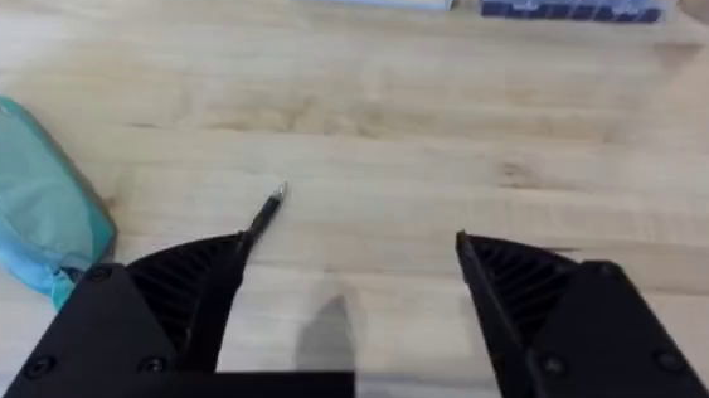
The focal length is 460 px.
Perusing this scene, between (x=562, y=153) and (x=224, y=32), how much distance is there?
37.4cm

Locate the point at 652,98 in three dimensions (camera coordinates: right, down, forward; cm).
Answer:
(30.1, -10.1, 46.9)

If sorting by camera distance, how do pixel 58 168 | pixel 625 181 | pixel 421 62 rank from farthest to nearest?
1. pixel 421 62
2. pixel 625 181
3. pixel 58 168

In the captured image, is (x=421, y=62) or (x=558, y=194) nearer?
(x=558, y=194)

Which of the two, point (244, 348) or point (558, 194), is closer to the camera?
point (244, 348)

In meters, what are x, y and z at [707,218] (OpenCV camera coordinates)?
(0.320, 0.018, 0.421)

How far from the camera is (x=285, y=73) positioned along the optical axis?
19.02 inches

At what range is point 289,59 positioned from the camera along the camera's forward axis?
1.608ft

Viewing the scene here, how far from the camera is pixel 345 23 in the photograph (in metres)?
0.508

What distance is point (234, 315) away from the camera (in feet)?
1.284

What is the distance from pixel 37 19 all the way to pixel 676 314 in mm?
705

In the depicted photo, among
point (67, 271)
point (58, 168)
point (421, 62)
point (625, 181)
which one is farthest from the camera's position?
point (421, 62)

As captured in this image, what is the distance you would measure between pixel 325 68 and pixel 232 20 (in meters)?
0.124

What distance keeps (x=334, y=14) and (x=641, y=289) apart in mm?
407

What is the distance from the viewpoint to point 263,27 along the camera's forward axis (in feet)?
1.662

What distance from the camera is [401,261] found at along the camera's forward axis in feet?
1.337

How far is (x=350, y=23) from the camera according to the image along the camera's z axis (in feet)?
1.668

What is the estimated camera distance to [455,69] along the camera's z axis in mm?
484

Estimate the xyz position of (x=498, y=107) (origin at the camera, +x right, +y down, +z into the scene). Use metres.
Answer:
(0.144, -0.092, 0.466)

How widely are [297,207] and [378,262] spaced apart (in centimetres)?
9.0

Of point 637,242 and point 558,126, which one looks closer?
point 637,242

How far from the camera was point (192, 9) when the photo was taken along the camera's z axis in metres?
0.517

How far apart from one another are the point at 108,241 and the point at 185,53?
0.215m
